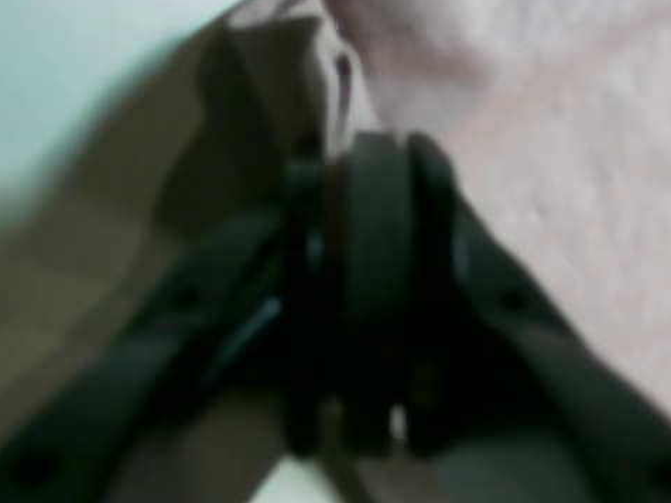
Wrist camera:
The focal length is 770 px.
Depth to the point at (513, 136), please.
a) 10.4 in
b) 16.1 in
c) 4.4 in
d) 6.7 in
d)
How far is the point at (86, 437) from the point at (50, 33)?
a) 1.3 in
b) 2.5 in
b)
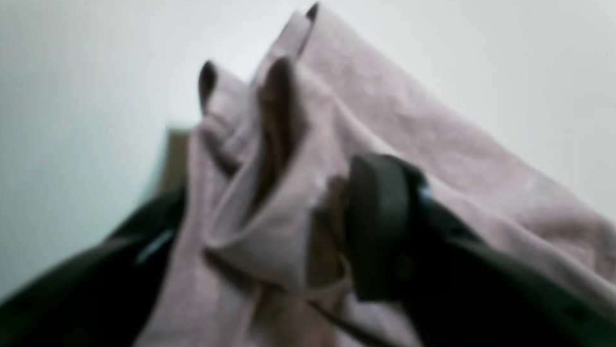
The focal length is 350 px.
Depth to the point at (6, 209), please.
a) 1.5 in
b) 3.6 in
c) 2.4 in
b)
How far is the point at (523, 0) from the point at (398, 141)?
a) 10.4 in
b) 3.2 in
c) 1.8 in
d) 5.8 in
d)
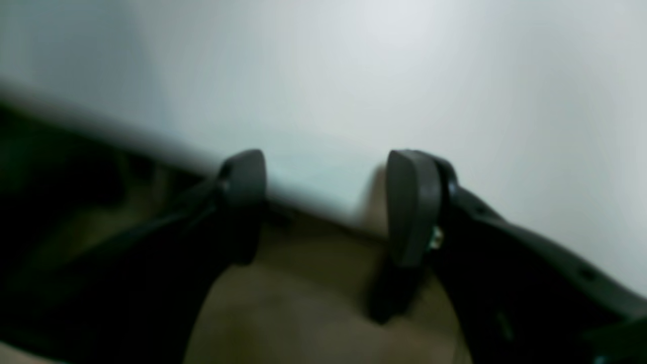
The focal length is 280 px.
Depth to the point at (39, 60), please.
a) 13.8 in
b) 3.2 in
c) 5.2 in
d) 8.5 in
c)
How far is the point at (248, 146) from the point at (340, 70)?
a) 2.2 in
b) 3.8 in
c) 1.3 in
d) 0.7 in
a)
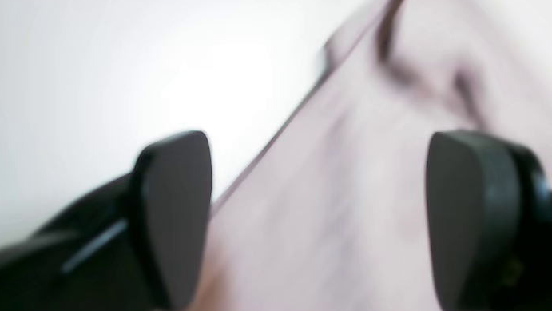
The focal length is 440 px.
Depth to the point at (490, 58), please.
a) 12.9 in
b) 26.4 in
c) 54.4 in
a)
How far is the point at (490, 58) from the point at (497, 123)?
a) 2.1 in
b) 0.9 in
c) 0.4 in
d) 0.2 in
a)
